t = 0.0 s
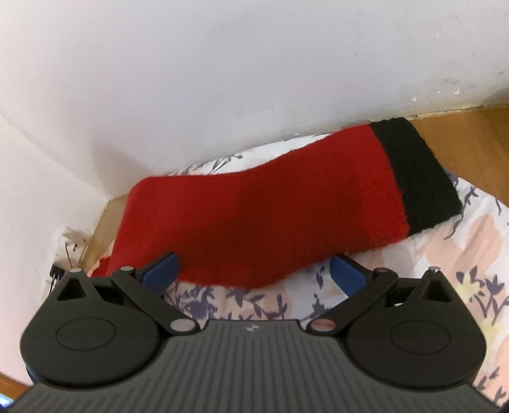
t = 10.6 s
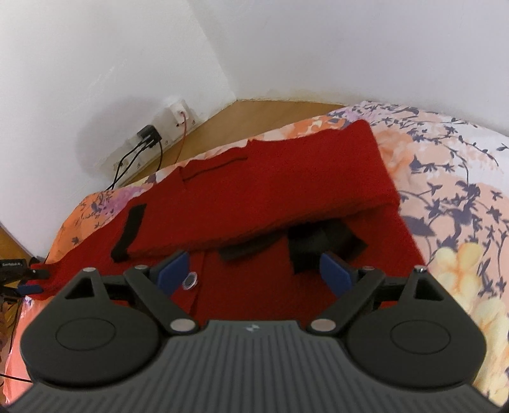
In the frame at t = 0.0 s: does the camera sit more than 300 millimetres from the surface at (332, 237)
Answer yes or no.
No.
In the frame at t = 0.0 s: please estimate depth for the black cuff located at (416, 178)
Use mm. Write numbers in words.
One hundred forty-five millimetres.
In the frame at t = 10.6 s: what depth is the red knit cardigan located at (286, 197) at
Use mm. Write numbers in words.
Two hundred fifty-eight millimetres.
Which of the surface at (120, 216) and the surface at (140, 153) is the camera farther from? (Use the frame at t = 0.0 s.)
The surface at (120, 216).
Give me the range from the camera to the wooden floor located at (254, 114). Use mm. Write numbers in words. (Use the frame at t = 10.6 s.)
Five hundred fifty-one millimetres.
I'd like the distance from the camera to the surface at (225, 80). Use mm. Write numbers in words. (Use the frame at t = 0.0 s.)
Two hundred sixteen millimetres.
